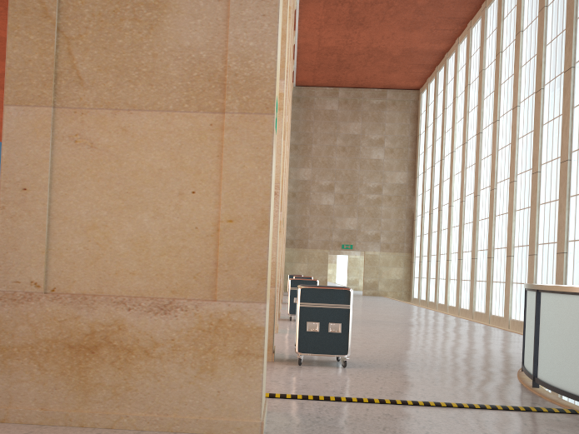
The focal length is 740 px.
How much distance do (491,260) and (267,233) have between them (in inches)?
1255

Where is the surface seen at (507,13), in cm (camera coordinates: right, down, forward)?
(1091, -1015, 3830)

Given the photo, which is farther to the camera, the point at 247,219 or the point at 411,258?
the point at 411,258

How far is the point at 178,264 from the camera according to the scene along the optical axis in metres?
8.06

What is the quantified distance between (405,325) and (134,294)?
20265 millimetres

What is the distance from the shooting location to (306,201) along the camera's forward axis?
62.3m

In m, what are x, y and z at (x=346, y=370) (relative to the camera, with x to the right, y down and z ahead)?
(1.08, 2.88, 13.76)

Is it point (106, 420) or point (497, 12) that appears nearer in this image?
point (106, 420)

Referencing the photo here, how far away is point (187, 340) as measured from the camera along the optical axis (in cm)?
796

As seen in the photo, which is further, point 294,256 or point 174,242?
point 294,256

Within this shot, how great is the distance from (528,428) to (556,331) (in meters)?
2.86

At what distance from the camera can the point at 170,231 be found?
8080 mm

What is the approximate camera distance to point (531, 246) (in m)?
32.1

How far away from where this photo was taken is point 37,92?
26.8 ft

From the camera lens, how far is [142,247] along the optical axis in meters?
8.07

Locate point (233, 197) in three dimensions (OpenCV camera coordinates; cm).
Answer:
(-61, -22, 808)

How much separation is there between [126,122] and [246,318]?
2540mm

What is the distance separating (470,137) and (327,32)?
458 inches

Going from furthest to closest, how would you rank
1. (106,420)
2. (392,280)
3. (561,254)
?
(392,280)
(561,254)
(106,420)

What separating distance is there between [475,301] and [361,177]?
75.5 ft

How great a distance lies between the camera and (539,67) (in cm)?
3250

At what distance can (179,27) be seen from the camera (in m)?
8.25

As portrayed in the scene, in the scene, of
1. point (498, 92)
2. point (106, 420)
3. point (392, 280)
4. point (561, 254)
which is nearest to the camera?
point (106, 420)
